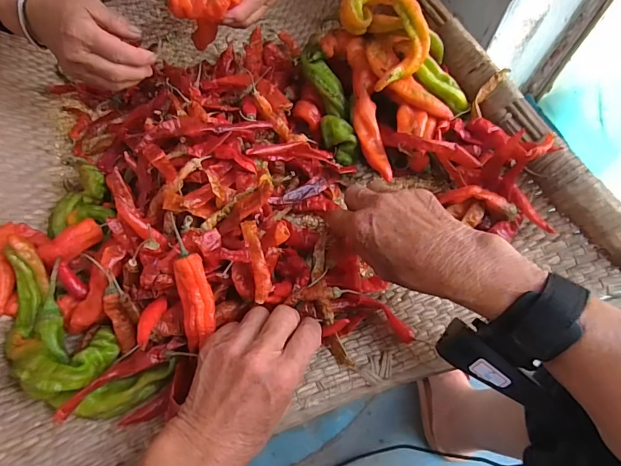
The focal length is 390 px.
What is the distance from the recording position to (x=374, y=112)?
412mm

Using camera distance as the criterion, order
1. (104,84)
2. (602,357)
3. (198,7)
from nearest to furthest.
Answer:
(602,357) < (198,7) < (104,84)

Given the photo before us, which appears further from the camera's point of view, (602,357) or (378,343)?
(378,343)

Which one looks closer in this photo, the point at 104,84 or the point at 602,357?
the point at 602,357

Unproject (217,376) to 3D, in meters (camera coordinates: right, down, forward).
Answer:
(-0.066, 0.100, 0.272)

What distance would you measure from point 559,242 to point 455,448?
0.38 metres

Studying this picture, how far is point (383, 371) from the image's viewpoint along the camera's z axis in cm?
33.6

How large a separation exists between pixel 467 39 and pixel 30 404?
547 mm

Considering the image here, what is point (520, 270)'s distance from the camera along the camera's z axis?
268mm

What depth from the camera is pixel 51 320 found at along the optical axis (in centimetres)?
32.3

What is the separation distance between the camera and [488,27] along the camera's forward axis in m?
0.76

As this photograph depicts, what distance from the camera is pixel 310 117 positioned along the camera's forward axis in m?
0.45

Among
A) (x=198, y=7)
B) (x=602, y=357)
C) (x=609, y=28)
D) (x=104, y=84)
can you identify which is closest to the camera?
(x=602, y=357)

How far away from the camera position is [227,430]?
26.0 cm

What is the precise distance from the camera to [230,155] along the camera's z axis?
0.36m

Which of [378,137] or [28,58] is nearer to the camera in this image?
[378,137]

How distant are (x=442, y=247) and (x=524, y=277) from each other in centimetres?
5.3

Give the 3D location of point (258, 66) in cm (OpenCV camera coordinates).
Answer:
(-7.1, -22.4, 51.1)

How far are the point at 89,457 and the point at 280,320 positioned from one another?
18.6 centimetres

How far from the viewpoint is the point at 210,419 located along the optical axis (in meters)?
0.26

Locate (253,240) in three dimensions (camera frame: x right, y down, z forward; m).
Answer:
(-0.046, 0.005, 0.308)

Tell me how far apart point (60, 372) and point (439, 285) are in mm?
292

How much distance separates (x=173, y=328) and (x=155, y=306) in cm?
3.7
